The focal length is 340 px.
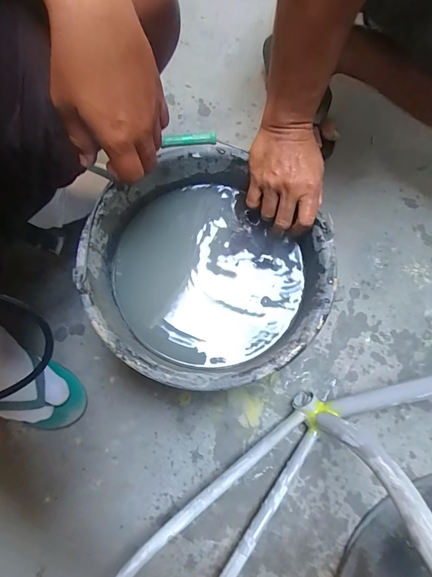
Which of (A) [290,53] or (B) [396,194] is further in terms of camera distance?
(B) [396,194]

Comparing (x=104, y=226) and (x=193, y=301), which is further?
(x=193, y=301)

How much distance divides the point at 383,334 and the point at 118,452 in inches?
19.50

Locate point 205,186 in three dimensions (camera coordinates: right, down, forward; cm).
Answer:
(-1.5, -15.1, 50.6)

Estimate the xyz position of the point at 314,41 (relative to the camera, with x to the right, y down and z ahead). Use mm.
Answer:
(96, -239, 330)

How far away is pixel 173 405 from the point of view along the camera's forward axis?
0.576 metres

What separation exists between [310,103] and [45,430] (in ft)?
2.008

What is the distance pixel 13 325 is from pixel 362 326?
1.988 feet

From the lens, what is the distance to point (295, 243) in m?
0.482

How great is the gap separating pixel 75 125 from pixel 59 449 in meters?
0.500

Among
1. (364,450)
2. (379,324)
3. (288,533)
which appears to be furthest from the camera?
(379,324)

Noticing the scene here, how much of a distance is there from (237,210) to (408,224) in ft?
1.214

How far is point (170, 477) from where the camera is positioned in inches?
21.59

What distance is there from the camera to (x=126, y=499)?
21.30 inches

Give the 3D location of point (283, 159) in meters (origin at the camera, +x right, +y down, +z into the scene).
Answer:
(0.081, -0.155, 0.409)

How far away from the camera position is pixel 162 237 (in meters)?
0.569

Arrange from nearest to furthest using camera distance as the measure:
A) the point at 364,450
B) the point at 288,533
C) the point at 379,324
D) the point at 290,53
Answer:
1. the point at 290,53
2. the point at 364,450
3. the point at 288,533
4. the point at 379,324

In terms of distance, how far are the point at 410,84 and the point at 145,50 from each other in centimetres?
41.8

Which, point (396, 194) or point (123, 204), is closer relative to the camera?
point (123, 204)

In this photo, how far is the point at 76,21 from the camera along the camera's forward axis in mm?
244

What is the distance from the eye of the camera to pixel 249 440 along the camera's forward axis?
1.844 ft

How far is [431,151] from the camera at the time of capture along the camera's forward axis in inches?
26.88

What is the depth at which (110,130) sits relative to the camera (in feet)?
0.921
